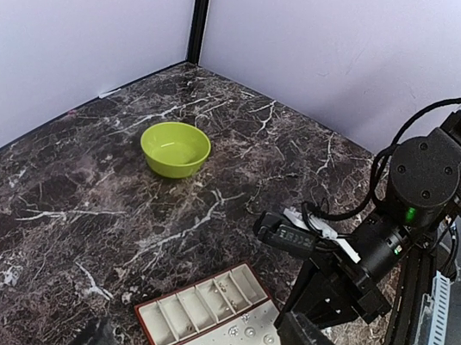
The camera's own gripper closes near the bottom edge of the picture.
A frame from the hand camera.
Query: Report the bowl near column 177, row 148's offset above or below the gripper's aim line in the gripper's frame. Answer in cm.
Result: 8.2 centimeters down
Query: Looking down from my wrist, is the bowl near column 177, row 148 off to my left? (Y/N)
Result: Y
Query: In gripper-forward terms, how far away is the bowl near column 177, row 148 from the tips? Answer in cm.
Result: 43.5 centimeters
